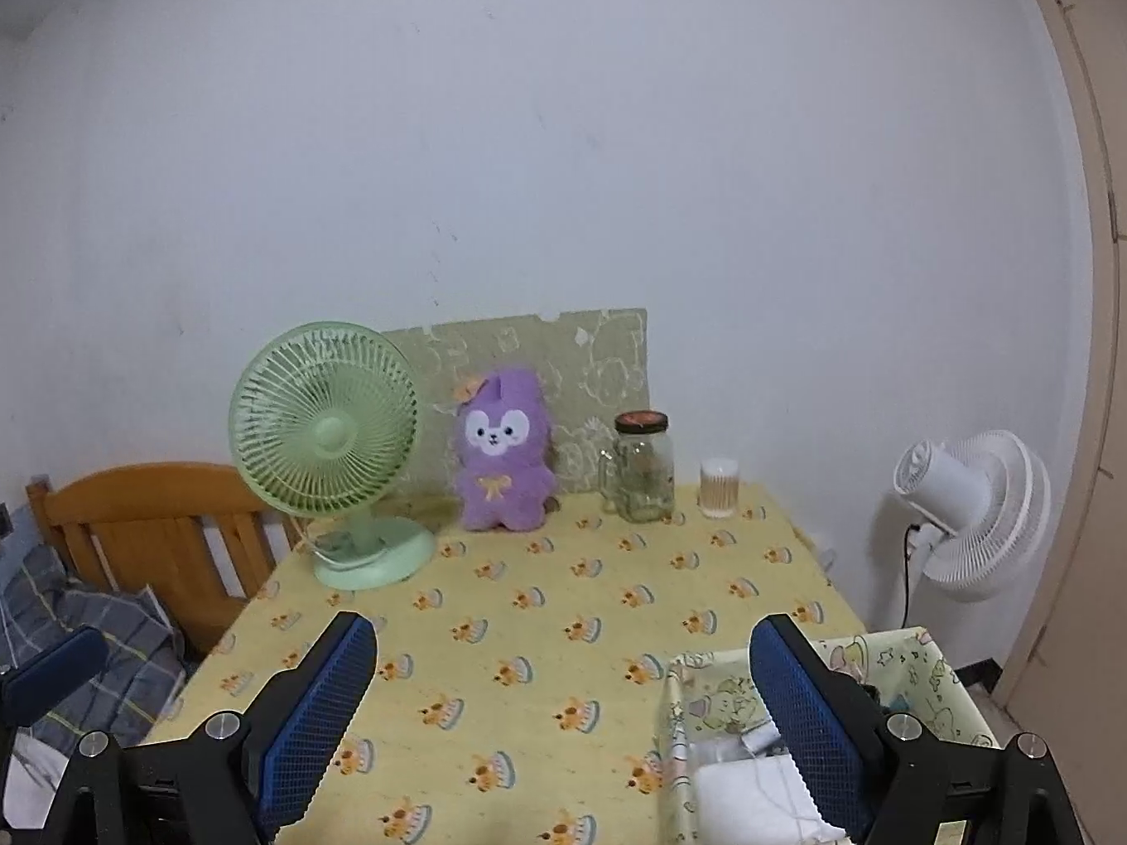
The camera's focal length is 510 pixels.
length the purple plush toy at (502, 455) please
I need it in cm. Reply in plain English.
Lengthwise, the purple plush toy at (502, 455) comes in at around 22 centimetres.
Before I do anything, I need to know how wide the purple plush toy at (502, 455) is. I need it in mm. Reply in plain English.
Measured across, the purple plush toy at (502, 455) comes to 128 millimetres.
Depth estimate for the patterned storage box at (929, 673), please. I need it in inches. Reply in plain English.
The patterned storage box at (929, 673) has a depth from the camera of 10 inches.
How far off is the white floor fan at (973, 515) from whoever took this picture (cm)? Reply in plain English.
The depth of the white floor fan at (973, 515) is 59 centimetres.
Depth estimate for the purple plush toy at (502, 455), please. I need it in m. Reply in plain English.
The camera sees the purple plush toy at (502, 455) at a depth of 0.67 metres.
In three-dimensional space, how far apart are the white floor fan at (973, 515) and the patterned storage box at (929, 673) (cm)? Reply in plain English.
The white floor fan at (973, 515) and the patterned storage box at (929, 673) sit about 51 centimetres from each other.
